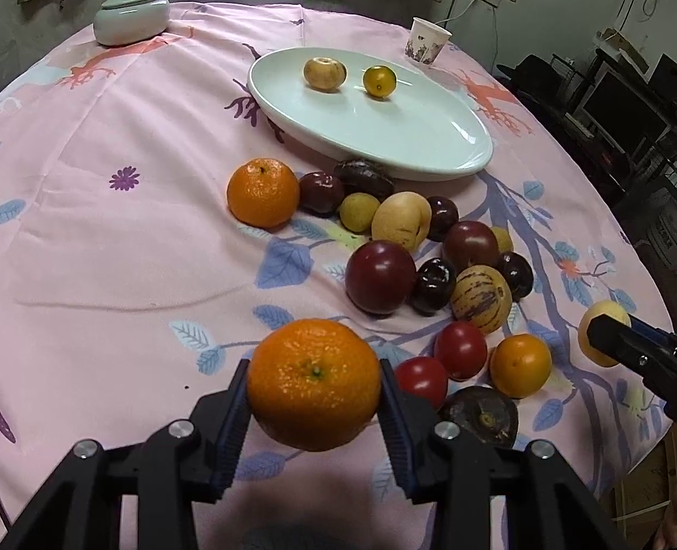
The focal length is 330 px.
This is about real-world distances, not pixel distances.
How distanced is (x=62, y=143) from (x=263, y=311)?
25.4cm

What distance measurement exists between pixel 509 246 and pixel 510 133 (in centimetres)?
27.5

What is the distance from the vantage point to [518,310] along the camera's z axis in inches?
8.89

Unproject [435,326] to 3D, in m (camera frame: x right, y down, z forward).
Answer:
(0.060, 0.031, 0.195)

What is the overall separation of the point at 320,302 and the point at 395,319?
0.147 ft

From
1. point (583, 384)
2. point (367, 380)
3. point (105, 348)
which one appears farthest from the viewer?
point (583, 384)

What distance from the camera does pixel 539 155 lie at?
1.285ft

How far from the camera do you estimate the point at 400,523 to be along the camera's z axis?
11.5cm

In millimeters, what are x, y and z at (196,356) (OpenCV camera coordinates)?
(-70, 41, 152)

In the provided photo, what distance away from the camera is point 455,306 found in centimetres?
19.3

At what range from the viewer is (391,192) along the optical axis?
22.5 centimetres

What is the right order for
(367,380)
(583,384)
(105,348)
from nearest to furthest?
1. (367,380)
2. (105,348)
3. (583,384)

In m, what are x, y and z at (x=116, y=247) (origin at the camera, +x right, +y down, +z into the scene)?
(-0.136, -0.018, 0.171)

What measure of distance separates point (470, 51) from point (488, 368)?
1454 millimetres

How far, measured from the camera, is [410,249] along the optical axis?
0.20m

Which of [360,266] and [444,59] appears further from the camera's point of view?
[444,59]

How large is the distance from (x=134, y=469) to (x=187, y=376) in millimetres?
88

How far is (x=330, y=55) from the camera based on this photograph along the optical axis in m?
0.35

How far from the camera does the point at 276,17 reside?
1.640 ft

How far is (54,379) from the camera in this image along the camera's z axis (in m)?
0.12

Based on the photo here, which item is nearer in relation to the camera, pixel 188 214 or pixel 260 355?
pixel 260 355

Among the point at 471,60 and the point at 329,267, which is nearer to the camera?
the point at 329,267

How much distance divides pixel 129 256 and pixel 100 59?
1.358 ft
